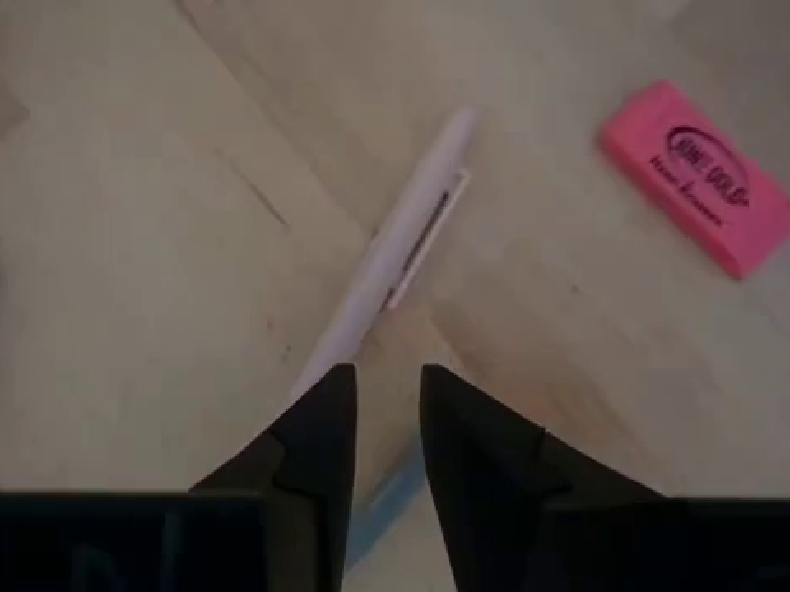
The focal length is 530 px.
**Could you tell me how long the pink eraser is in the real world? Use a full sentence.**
In real life, the pink eraser is about 51 mm long.

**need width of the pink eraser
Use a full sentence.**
The width across the pink eraser works out to 21 mm.

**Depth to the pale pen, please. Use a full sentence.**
From the viewpoint of this photo, the pale pen is 132 mm away.

